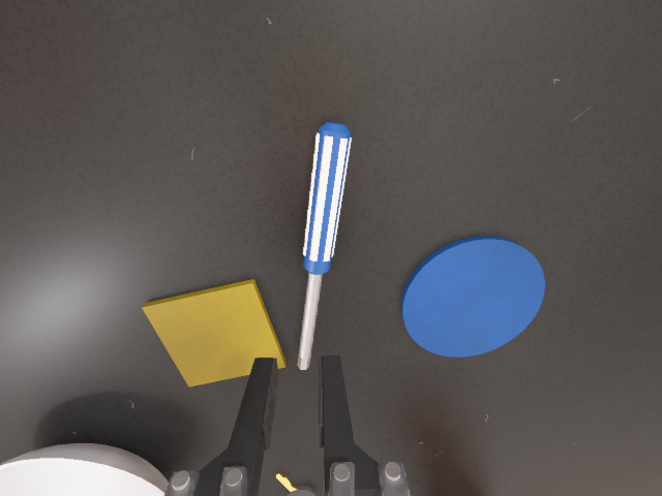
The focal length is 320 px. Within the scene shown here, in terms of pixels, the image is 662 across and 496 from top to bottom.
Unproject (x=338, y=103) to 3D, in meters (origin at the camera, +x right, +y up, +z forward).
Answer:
(0.004, 0.065, 0.147)

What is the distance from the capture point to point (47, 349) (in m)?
0.199

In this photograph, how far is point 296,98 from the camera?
14.5 cm

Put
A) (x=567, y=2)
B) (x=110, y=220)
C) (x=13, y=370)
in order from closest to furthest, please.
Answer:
(x=567, y=2)
(x=110, y=220)
(x=13, y=370)

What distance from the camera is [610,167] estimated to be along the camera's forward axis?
166 mm

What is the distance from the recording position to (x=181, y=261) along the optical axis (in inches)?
6.98

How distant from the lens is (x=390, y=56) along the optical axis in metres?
0.140

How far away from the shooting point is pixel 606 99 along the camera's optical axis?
151 millimetres

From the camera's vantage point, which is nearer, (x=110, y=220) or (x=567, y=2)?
(x=567, y=2)

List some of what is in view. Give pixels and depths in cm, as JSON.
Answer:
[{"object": "bowl", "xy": [80, 474], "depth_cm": 24.7}, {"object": "coaster", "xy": [473, 297], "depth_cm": 19.2}, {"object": "tile", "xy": [215, 332], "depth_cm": 19.4}, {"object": "screwdriver", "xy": [322, 221], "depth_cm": 15.5}, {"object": "key", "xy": [293, 488], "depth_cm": 27.0}]

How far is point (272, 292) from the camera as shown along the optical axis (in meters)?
0.189

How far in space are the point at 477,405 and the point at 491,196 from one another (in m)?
0.162

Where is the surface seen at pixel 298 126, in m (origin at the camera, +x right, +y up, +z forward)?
(-0.015, 0.056, 0.150)

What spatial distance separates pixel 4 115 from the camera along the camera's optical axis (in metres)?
0.142

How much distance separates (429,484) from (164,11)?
1.214ft

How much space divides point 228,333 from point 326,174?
11.5 centimetres

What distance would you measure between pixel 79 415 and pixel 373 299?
0.725 feet

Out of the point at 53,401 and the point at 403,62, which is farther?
the point at 53,401
